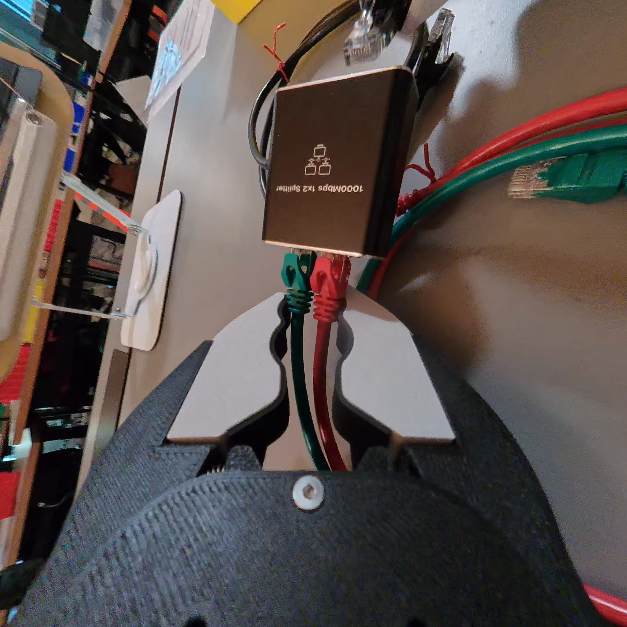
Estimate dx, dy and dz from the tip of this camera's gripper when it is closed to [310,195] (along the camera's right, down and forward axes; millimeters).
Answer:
(0, -35, -46)

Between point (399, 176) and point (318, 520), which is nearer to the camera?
point (318, 520)

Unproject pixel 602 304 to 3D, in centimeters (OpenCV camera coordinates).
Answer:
(9.4, -0.3, 8.5)

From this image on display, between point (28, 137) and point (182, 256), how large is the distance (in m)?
0.16

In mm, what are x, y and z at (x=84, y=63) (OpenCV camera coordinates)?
(-2045, -2232, 2349)

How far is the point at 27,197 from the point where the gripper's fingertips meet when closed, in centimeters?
29.3

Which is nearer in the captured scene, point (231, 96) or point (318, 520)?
point (318, 520)

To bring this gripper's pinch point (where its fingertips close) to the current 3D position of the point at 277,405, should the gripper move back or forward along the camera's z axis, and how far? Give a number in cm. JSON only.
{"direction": "back", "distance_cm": 7.3}

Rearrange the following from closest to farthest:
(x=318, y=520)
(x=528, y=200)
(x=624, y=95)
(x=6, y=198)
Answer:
(x=318, y=520) → (x=624, y=95) → (x=528, y=200) → (x=6, y=198)

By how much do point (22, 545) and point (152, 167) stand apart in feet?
6.06

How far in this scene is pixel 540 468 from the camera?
0.292 feet

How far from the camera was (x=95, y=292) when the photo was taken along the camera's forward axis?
388.5 cm

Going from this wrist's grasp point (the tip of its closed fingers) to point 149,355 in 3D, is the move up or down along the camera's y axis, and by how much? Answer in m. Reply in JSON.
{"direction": "down", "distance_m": 0.065}

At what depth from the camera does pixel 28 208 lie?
241 mm

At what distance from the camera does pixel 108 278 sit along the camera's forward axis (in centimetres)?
351.0

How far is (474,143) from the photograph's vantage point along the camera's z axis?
120 mm

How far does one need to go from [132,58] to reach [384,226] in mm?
2722

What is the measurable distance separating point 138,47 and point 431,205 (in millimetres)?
2681

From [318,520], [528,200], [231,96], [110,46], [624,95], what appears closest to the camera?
[318,520]

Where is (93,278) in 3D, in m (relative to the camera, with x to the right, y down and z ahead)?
(-2.866, -0.453, 3.423)

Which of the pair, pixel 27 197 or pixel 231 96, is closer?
pixel 27 197

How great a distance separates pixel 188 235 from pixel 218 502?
33.5cm

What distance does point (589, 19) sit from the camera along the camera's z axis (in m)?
0.10

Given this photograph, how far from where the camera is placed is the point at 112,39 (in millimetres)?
1608

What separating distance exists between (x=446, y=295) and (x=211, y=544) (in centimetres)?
11.6

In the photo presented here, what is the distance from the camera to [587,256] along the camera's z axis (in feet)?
0.29

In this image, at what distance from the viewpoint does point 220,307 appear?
0.807 ft
